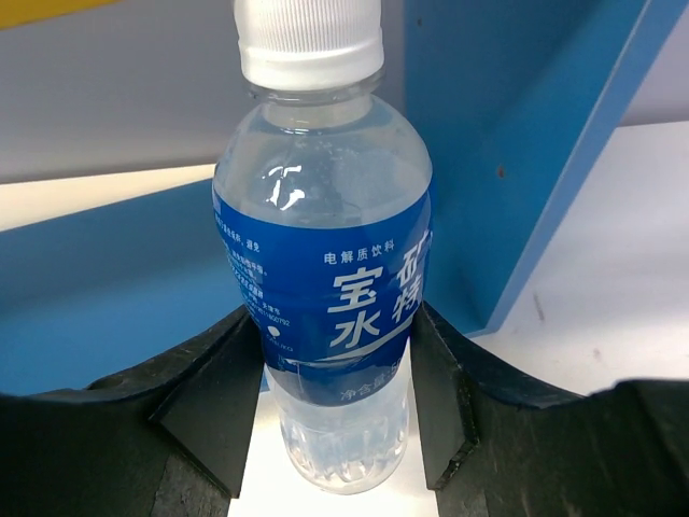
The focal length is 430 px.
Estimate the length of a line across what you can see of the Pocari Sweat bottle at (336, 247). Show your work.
True size ≈ 5.1 cm
Opposite edges: (226, 247), (429, 247)
Size in the image = 429 − 226 = 203 px
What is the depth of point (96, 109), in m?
0.357
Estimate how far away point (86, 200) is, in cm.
39.5
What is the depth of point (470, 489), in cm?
7.2
